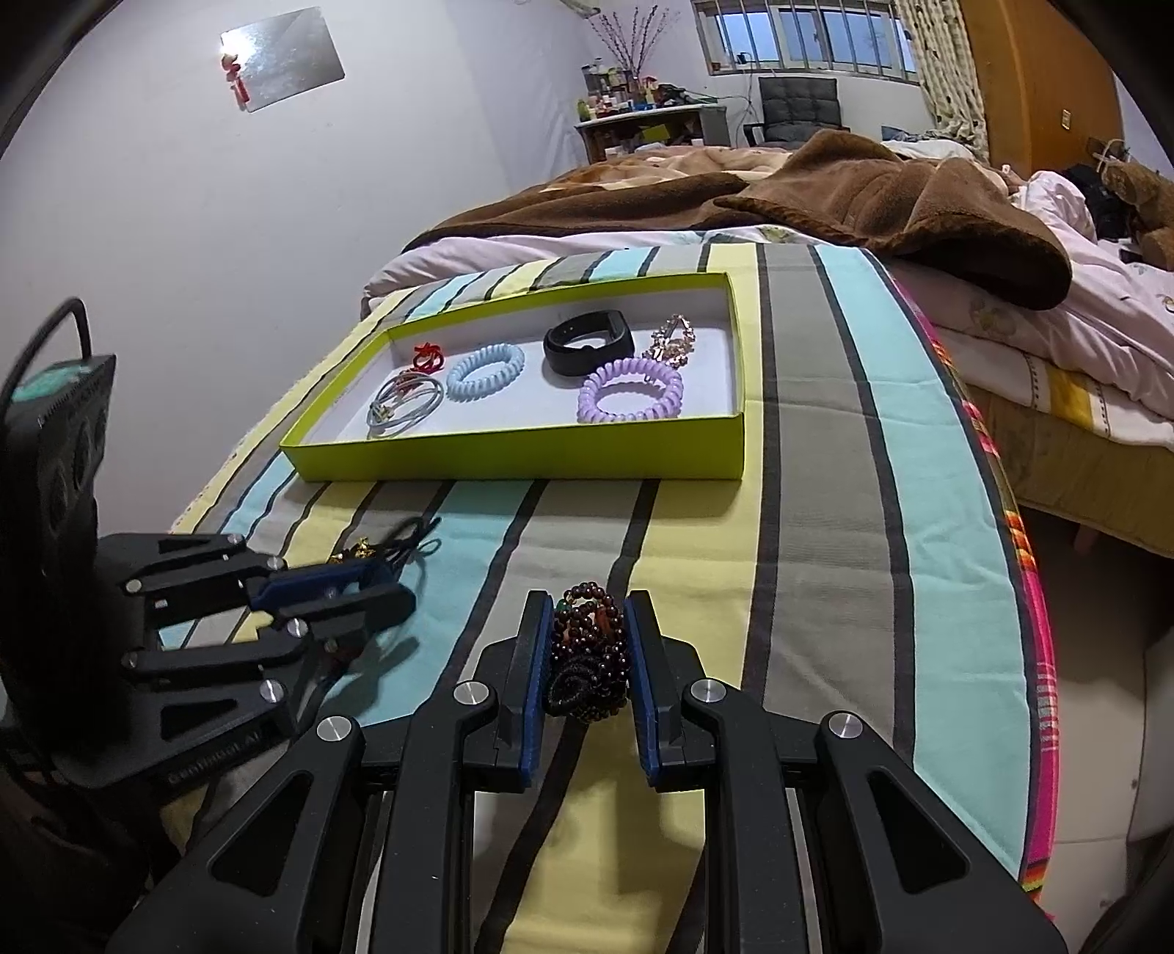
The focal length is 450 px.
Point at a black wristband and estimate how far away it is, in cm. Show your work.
Location: (572, 362)
Edges: (548, 360), (628, 325)
Span in the image = sqrt((628 - 548)^2 + (360 - 325)^2) = 87 px
Physical span ≈ 5.2 cm
Distance = focal length * physical span / span in the image = 450 * 5.2 / 87 = 26.9 cm
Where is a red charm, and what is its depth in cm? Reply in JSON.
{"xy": [430, 359], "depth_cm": 32.3}
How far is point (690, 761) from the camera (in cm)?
6.6
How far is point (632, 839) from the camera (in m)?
0.10
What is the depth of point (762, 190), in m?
0.54
